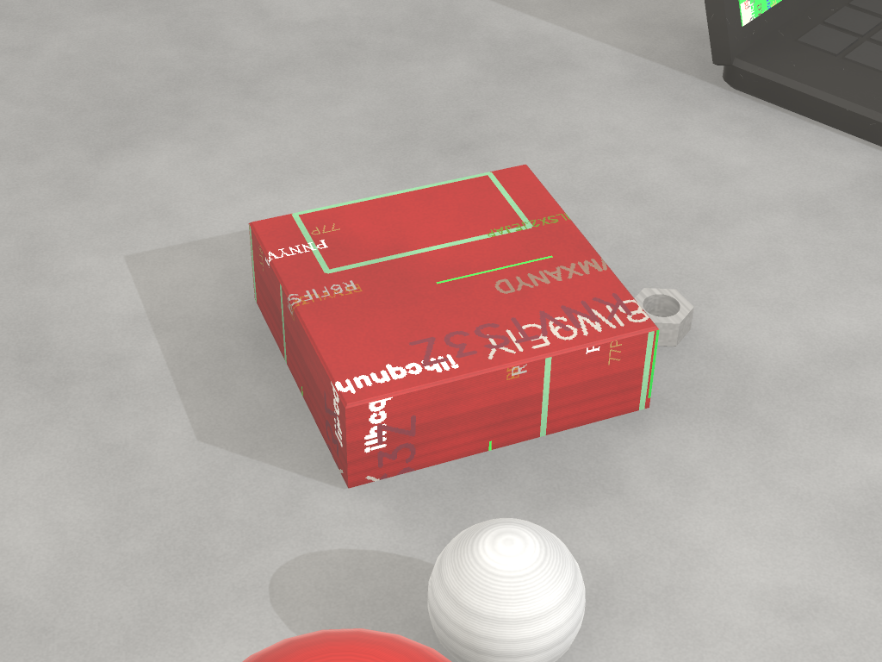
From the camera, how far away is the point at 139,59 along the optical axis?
1.848 ft

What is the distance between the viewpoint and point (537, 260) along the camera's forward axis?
1.379ft

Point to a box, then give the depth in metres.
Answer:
(448, 321), 0.399 metres

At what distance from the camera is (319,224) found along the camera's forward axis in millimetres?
433

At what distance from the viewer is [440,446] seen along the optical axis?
39.4cm

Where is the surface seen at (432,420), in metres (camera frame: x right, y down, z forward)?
(-0.002, 0.022, 0.387)

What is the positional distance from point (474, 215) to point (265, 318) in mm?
67

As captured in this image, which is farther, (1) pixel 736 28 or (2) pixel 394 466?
(1) pixel 736 28

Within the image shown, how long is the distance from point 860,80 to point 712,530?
21.8 cm

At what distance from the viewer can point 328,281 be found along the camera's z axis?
16.22 inches

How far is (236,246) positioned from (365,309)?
0.09m

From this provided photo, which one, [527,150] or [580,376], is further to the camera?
[527,150]

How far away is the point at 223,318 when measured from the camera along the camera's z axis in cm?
44.5

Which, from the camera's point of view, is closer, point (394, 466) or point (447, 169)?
point (394, 466)

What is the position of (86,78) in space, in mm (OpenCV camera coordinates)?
(-127, -91, 552)

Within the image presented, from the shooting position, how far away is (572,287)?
411 mm

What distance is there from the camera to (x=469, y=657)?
33.0cm

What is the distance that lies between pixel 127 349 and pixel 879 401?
0.687 ft

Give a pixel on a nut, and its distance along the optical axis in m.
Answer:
[667, 313], 0.446 m
